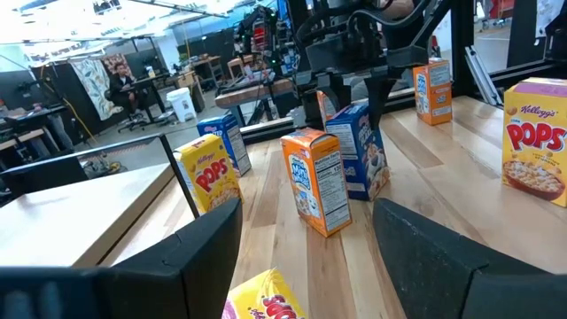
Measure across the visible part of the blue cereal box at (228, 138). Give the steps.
Physical size: about 12.0 cm
Edges: (210, 118), (249, 161)
Size in pixels = sqrt((249 - 210)^2 + (161 - 118)^2) = 58 px
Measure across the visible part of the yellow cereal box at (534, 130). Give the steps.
Physical size: about 13.2 cm
Edges: (534, 78), (534, 194)
Size in pixels = 194 - 78 = 116 px
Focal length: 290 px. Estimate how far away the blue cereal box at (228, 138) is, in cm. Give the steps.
Distance = focal length * physical size / size in pixels = 290 * 12.0 / 58 = 60.0 cm
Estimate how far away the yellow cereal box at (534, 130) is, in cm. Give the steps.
Distance = focal length * physical size / size in pixels = 290 * 13.2 / 116 = 33.0 cm
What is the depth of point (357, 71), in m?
0.382
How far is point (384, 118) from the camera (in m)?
0.698
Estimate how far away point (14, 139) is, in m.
2.900
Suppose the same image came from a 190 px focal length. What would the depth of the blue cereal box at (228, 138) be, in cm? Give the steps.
Distance = focal length * physical size / size in pixels = 190 * 12.0 / 58 = 39.3 cm
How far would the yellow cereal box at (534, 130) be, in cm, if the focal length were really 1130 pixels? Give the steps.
Distance = focal length * physical size / size in pixels = 1130 * 13.2 / 116 = 128.6 cm
